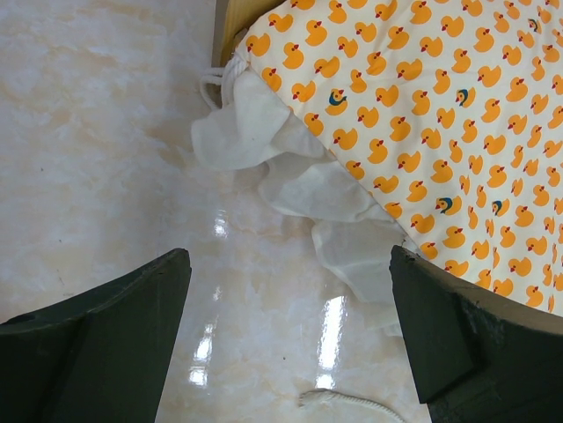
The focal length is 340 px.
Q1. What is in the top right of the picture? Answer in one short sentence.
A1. It is a white fabric printed with yellow-orange ducks.

Q2. Can you tell how much farther the camera is from the point at (x=2, y=162) than from the point at (x=530, y=50)? Tell me briefly.
A2. 0.042 m more distance.

Q3. Camera-to-white ruffle near (x=290, y=176) range? Tell me briefly.
A3. Close to 0.270 m.

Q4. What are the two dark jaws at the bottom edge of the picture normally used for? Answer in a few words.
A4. Gripping and picking up objects.

Q5. Who is nearer to the camera, the point at (x=182, y=340) or the point at (x=305, y=186)? Answer in a sentence.
A5. The point at (x=305, y=186) is nearer the lens.

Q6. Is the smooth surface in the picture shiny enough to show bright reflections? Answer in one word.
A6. Yes

Q7. What's the 3D distance the white ruffle near (x=290, y=176) to the point at (x=477, y=350)? Tell me briefly.
A7. ~0.204 m

